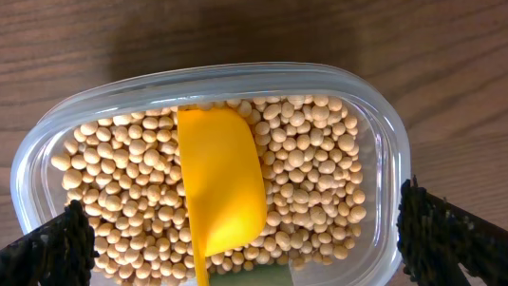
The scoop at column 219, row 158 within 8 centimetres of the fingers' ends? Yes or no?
yes
